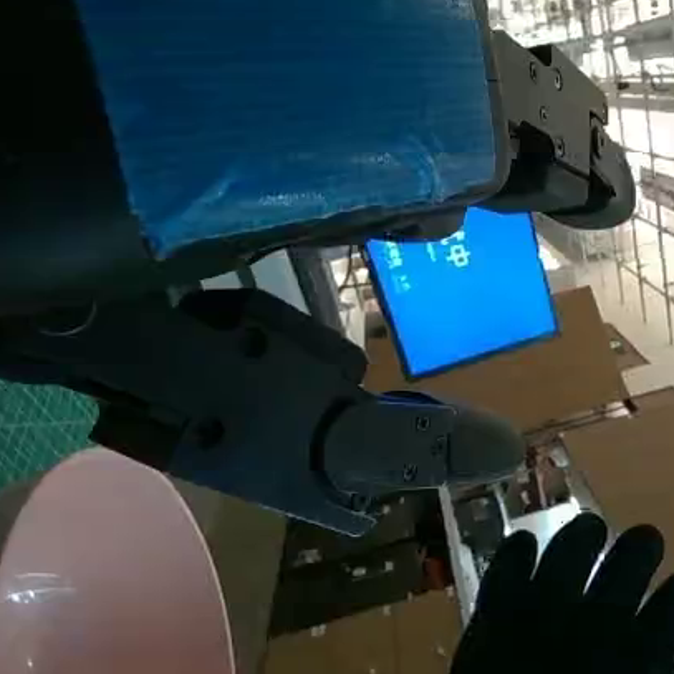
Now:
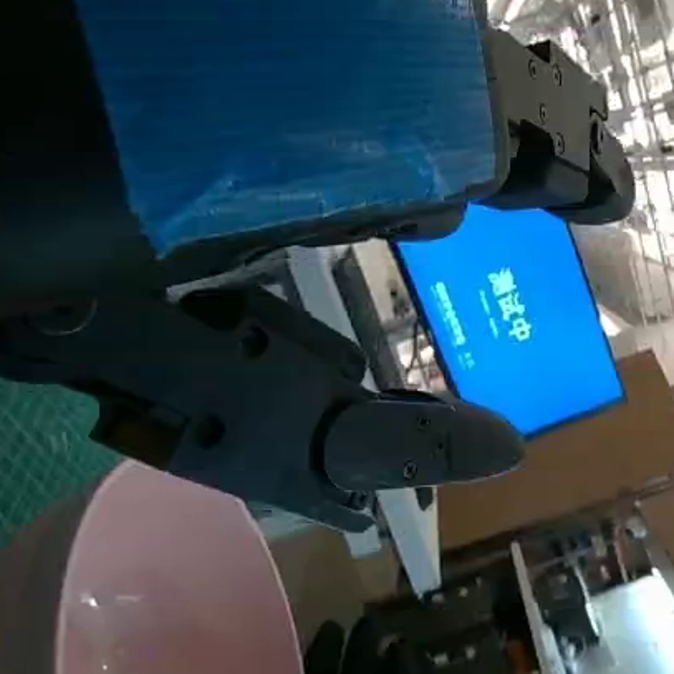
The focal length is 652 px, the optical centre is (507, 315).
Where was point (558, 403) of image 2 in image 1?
[492, 333]
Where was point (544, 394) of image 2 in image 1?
[477, 324]
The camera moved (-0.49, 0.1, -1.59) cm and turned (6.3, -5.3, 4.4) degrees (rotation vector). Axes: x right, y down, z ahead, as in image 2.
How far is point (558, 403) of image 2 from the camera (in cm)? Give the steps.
Same point in image 1: (492, 333)
Lens distortion: small
Corrected for the turn = (492, 333) rotated by (-6.3, 5.3, -4.4) degrees = (557, 404)
Disparity in x = 557 - 558 = -1 px, too small to triangulate
Depth ≈ 133.6 cm
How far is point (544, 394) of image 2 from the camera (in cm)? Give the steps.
Same point in image 1: (477, 324)
Lens distortion: small
Corrected for the turn = (477, 324) rotated by (-6.3, 5.3, -4.4) degrees = (541, 396)
Disparity in x = 541 - 544 = -3 px, too small to triangulate
Depth ≈ 133.1 cm
